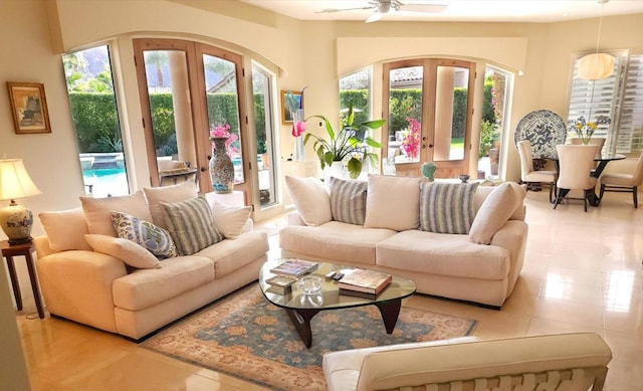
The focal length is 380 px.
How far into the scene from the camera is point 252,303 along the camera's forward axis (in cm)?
323

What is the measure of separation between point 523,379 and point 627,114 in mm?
7773

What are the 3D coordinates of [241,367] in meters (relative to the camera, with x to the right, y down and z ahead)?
(-0.50, 1.07, 2.39)

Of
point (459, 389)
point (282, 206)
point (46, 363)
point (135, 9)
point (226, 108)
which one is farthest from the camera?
point (282, 206)

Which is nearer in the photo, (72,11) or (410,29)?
(72,11)

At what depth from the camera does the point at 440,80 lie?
7125 mm

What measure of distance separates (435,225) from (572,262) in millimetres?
1624

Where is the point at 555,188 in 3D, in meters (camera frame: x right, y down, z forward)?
(4.20, -0.13, 6.92)

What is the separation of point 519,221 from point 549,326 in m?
0.90

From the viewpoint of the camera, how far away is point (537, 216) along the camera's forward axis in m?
5.72

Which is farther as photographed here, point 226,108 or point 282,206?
point 282,206

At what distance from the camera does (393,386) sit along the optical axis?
39.6 inches

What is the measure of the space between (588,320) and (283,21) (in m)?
5.36

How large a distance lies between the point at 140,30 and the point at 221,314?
9.80 ft

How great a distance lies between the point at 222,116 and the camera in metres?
5.22

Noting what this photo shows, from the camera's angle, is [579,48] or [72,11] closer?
[72,11]

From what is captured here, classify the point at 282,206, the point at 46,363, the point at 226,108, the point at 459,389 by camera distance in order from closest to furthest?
the point at 459,389
the point at 46,363
the point at 226,108
the point at 282,206

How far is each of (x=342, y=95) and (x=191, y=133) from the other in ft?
9.74

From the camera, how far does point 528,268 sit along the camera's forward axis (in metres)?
3.80

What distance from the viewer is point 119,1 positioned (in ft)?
12.3

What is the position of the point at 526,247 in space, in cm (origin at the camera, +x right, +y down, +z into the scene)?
(234, 60, 438)

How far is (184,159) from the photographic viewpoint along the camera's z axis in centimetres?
475

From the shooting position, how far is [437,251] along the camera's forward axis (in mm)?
3023
